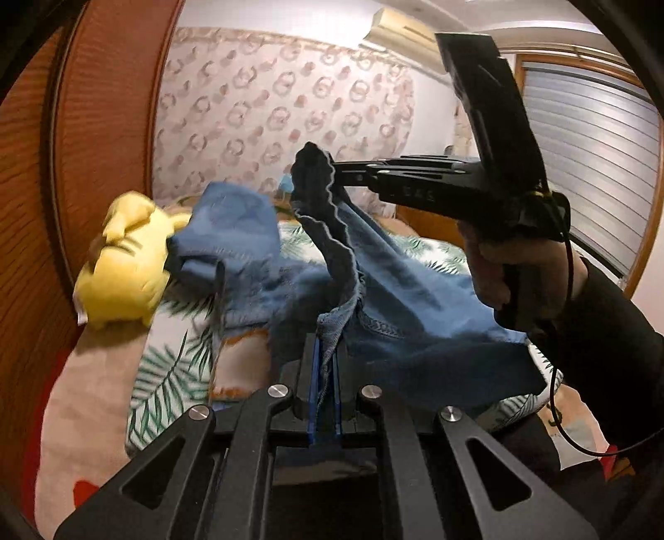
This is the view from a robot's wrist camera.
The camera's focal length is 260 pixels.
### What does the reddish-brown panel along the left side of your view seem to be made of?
Wood, or a wood-look finish

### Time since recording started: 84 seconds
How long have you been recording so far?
84 seconds

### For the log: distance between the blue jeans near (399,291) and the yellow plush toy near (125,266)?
~491 millimeters.

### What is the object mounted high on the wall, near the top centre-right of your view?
It looks like a wall-mounted air conditioner.

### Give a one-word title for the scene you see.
Bedroom

